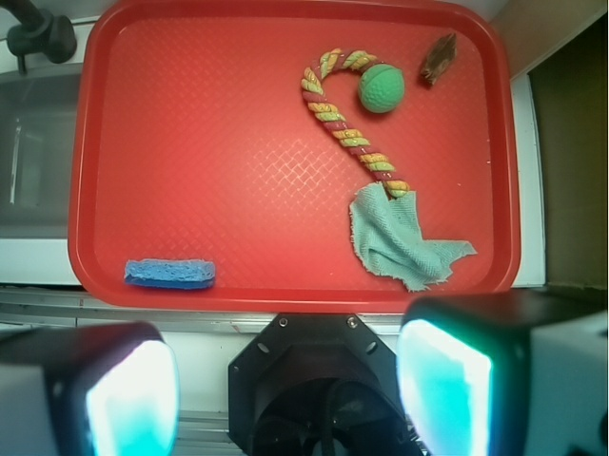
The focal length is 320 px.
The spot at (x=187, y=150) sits 30 cm from the camera.
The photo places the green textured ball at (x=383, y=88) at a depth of 27 cm.
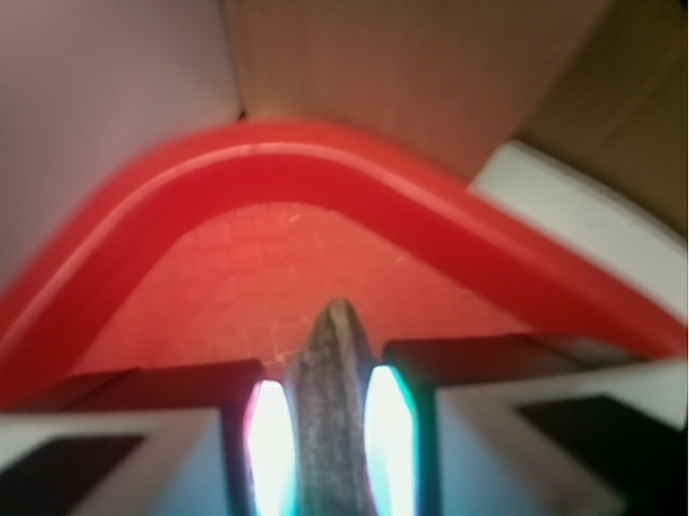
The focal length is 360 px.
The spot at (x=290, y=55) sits 9 cm from the camera.
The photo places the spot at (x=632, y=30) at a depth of 8 cm.
